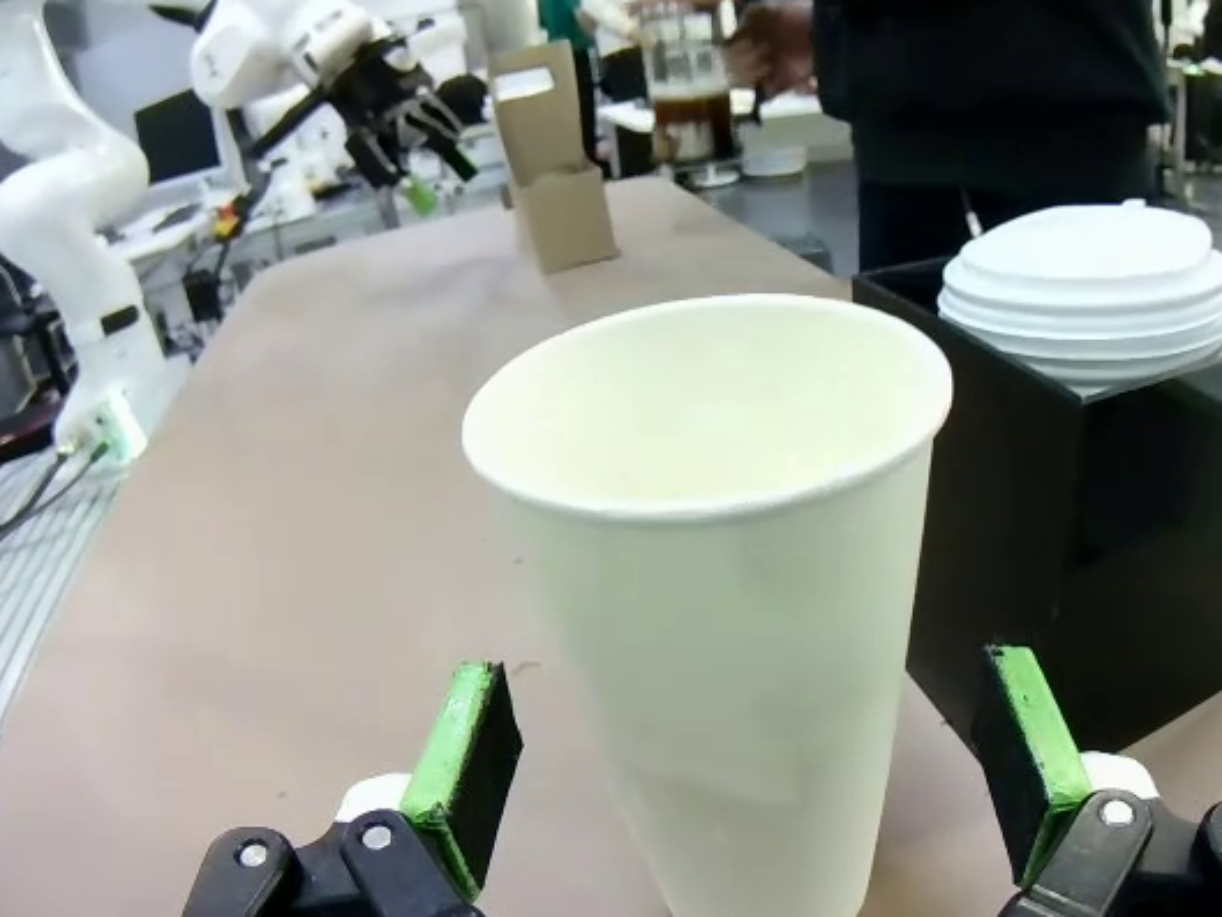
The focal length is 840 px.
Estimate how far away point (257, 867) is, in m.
0.080
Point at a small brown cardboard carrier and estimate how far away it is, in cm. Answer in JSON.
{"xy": [560, 202], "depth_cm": 79.3}
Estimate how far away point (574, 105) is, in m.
0.842
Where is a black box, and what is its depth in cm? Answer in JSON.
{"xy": [1109, 527], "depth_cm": 19.5}
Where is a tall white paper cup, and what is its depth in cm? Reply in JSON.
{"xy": [708, 463], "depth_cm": 19.0}
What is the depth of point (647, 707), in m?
0.142
